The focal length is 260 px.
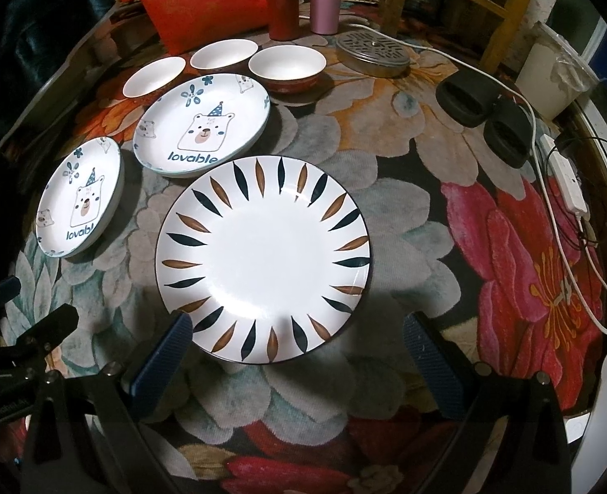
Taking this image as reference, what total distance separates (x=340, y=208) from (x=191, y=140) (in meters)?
0.213

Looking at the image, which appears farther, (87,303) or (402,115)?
(402,115)

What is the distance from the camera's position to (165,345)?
0.080 meters

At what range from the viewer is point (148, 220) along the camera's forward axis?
259 mm

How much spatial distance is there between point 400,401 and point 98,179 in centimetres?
46.2

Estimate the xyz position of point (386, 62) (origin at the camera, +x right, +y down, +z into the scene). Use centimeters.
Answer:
(13.8, -30.0, 31.9)

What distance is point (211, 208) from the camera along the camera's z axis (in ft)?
0.831

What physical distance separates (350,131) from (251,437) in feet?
1.211

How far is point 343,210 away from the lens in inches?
9.56

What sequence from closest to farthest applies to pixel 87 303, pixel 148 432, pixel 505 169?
pixel 148 432 < pixel 87 303 < pixel 505 169

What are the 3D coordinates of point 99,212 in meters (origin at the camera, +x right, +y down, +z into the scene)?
(-0.265, -0.044, 0.251)

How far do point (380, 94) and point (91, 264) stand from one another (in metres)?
0.480

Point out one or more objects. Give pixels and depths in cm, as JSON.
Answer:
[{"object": "round metal grate", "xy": [373, 56], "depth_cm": 31.8}, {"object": "leaf-patterned plate", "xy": [264, 257], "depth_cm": 24.5}]

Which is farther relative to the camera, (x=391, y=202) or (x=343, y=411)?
(x=391, y=202)

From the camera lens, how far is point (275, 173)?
0.258 m

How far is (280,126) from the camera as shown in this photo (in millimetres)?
304

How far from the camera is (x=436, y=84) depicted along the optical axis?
362 mm

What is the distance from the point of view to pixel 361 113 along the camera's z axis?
31.7 centimetres
